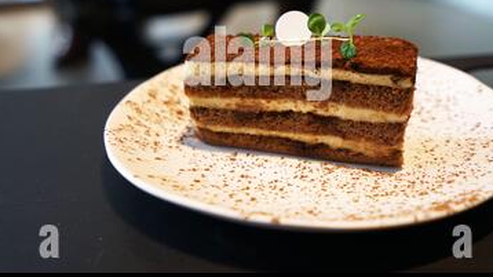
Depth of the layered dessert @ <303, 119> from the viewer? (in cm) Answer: 49.4
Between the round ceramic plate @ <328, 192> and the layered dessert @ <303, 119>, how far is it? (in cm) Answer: 6.7
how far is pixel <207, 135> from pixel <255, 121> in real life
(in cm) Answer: 2.6
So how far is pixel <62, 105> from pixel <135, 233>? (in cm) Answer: 14.9
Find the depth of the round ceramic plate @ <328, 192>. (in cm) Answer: 43.5
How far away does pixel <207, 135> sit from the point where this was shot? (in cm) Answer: 49.2
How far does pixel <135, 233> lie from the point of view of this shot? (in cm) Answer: 40.8
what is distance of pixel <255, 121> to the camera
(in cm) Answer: 49.7
